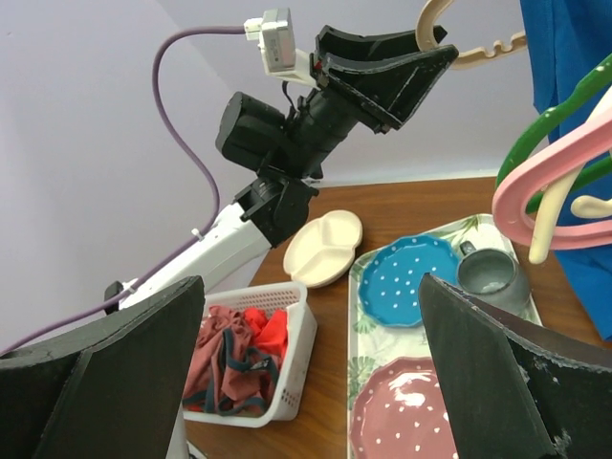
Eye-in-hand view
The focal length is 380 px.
- Are the camera and the surface at (583, 362) separated by more than 50 mm?
a) No
b) Yes
- b
- Are the camera and the surface at (166, 86) separated by more than 400 mm?
a) Yes
b) No
- a
- Are the camera and the surface at (351, 185) separated by more than 3000 mm?
a) Yes
b) No
- b
- Are the camera and the surface at (18, 244) separated by more than 300 mm?
a) Yes
b) No
- a
- Are the camera and the surface at (113, 151) separated by more than 1000 mm?
a) No
b) Yes
- a
- Are the camera and the surface at (208, 61) separated by more than 2000 mm?
a) Yes
b) No
- b
